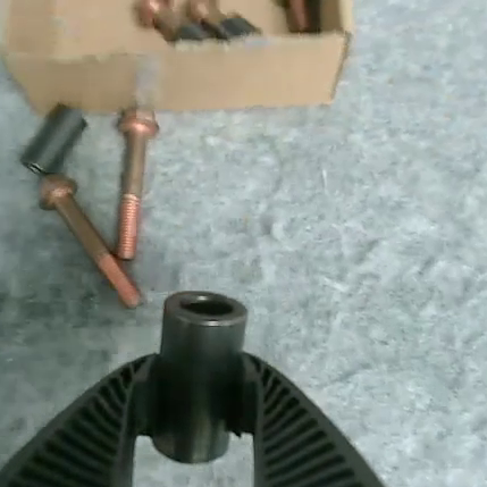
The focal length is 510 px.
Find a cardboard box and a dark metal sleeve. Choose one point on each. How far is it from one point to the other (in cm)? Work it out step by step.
Cardboard box: pixel (81, 63), depth ≈ 22.1 cm
Dark metal sleeve: pixel (45, 152), depth ≈ 24.5 cm
Offset across the image ≈ 4.0 cm
Depth offset = 24.5 - 22.1 = 2.4 cm
Straight-line distance = √(offset across the image² + depth offset²) = √(4.0² + 2.4²) = 4.7 cm
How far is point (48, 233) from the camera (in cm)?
24.8
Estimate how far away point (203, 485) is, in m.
0.212
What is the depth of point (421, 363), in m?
0.221
